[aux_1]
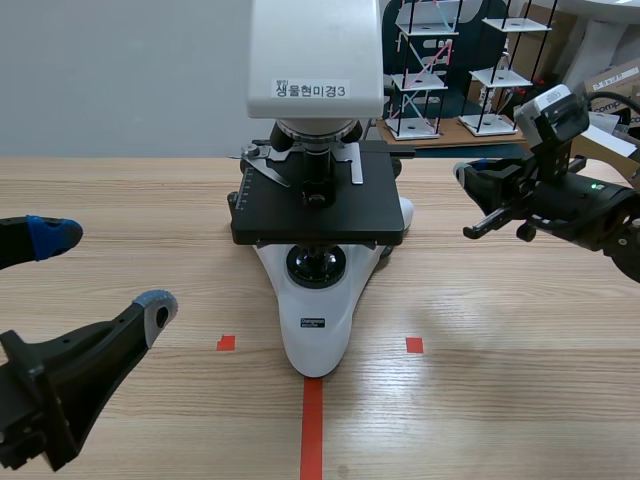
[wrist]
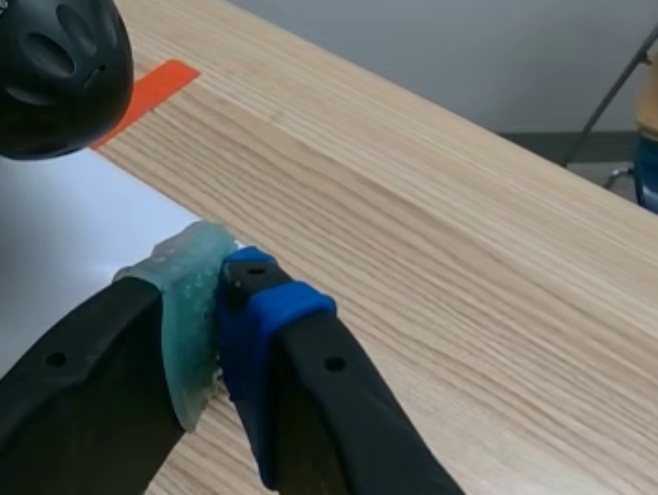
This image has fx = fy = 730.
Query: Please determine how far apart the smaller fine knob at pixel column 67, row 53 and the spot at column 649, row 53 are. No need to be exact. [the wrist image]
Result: Approx. 117 centimetres
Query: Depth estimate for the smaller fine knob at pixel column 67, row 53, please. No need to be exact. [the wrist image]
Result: Approx. 16 centimetres
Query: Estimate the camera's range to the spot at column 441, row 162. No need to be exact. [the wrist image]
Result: Approx. 37 centimetres
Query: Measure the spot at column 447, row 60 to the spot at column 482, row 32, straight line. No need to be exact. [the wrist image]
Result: Approx. 8 centimetres
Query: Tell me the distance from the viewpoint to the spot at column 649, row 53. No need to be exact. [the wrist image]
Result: Approx. 116 centimetres
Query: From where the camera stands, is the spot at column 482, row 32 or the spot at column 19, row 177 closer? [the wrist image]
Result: The spot at column 19, row 177
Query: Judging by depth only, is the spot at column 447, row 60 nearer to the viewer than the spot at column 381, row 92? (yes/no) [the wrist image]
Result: No
